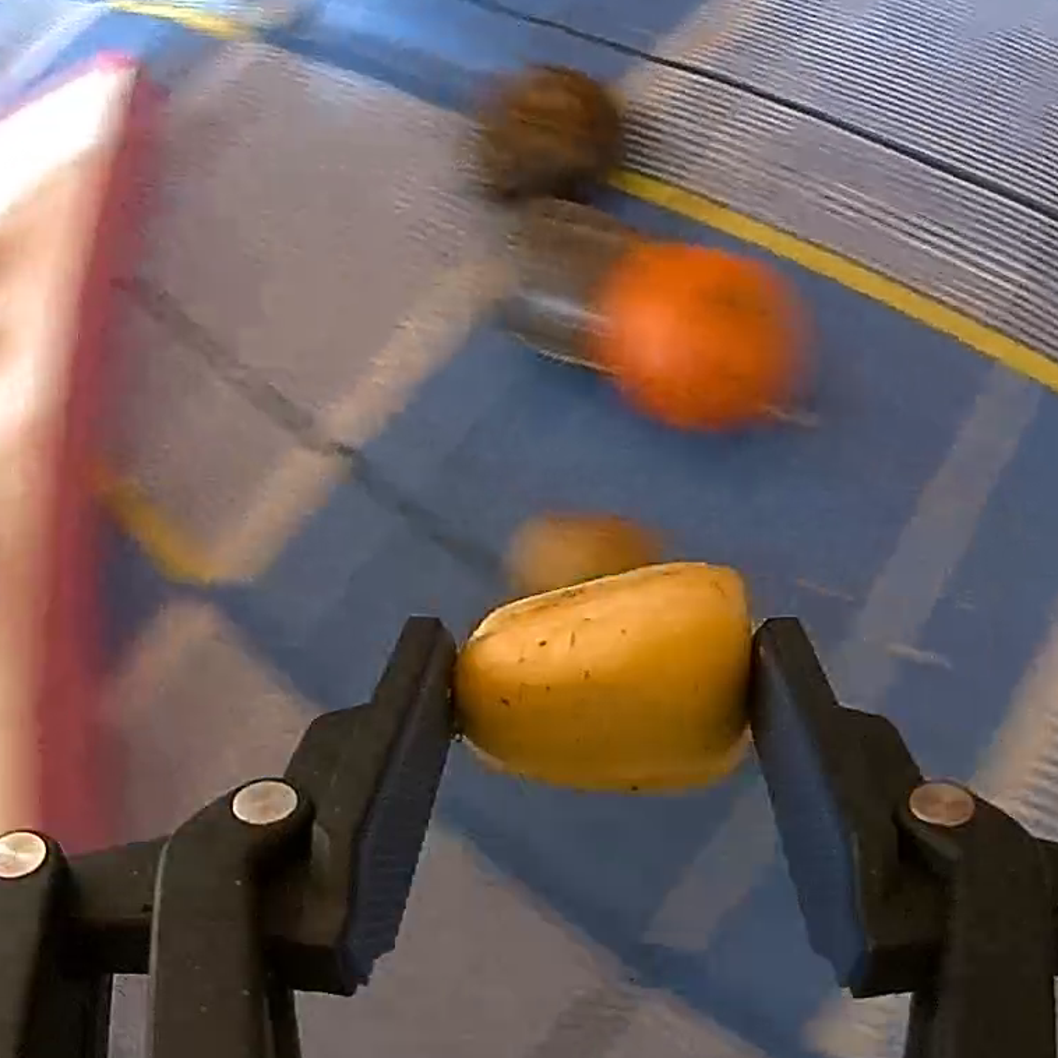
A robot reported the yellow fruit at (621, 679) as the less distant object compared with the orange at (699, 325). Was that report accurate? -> yes
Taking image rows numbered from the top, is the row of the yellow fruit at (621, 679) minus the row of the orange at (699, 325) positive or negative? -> positive
